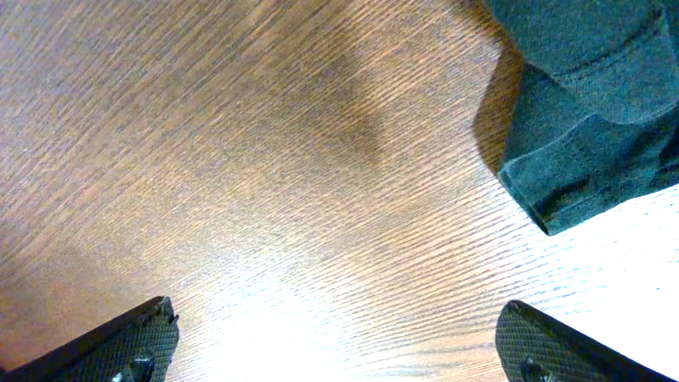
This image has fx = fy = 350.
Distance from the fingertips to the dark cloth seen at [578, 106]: 9.9 cm.
